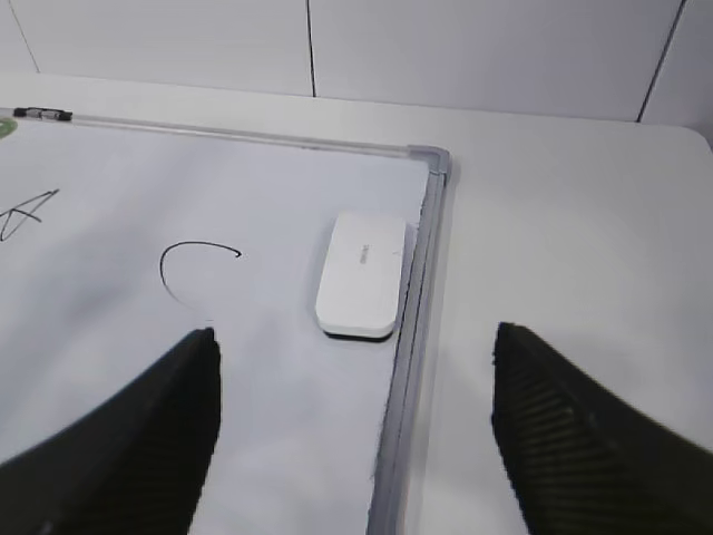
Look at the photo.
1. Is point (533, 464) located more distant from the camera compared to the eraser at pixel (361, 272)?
No.
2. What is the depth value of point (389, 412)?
36.8 centimetres.
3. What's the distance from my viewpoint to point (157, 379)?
9.3 centimetres.
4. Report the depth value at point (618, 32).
59.4 centimetres.
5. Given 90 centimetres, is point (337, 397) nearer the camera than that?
Yes.
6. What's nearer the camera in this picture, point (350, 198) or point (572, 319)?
Point (572, 319).
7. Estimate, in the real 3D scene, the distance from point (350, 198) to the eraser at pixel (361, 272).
13.0 centimetres.
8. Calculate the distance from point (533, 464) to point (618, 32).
61.6 centimetres.
